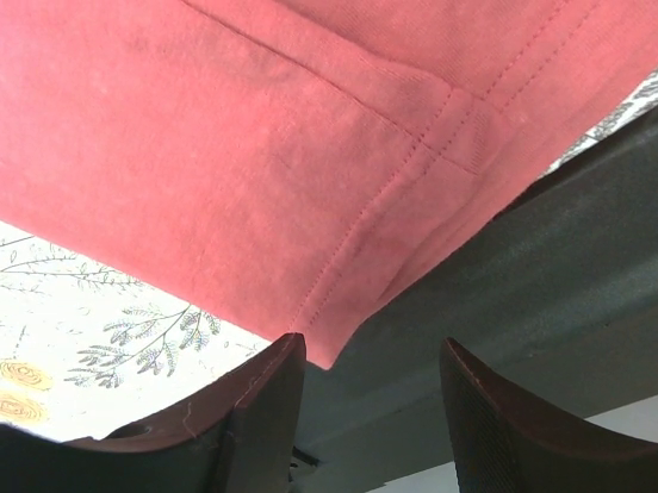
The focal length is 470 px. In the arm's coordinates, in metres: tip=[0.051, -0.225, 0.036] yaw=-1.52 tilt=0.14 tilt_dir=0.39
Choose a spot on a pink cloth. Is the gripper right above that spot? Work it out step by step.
Pink cloth: at (271, 160)
Going straight down, the gripper lands at: (371, 298)
Error right in the image ≈ -0.028 m
Error up in the image ≈ 0.052 m
Image right, in the arm's axes = (cos(yaw), sin(yaw)) = (cos(-1.52), sin(-1.52)) = (0.051, -0.999)
Image up, in the arm's axes = (-sin(yaw), cos(yaw)) = (0.999, 0.051)
Move = error right × image right + error up × image up = -0.028 × (0.051, -0.999) + 0.052 × (0.999, 0.051) = (0.051, 0.031) m
Goal = tip + move = (0.051, -0.225) + (0.051, 0.031) = (0.102, -0.194) m
Length of the move = √(0.051² + 0.031²) = 0.060 m
Lined up (within 0.02 m)? 0.060 ≥ 0.02, so no
